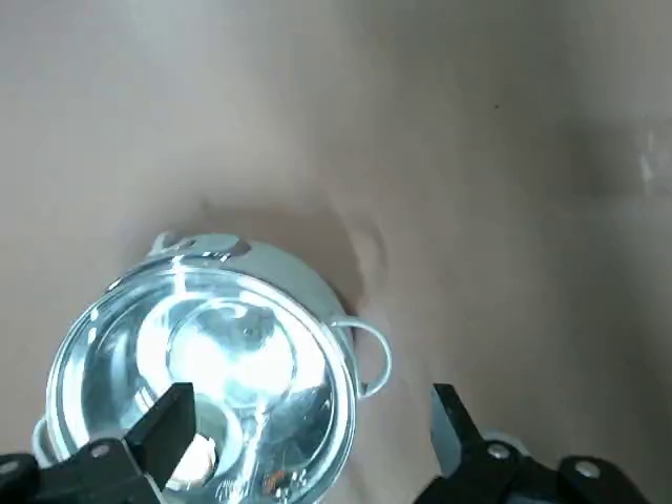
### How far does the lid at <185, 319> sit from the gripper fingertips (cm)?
Something like 28.7 centimetres.

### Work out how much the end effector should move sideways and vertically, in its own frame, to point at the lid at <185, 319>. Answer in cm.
The gripper should go 14.8 centimetres left and 4.2 centimetres down.

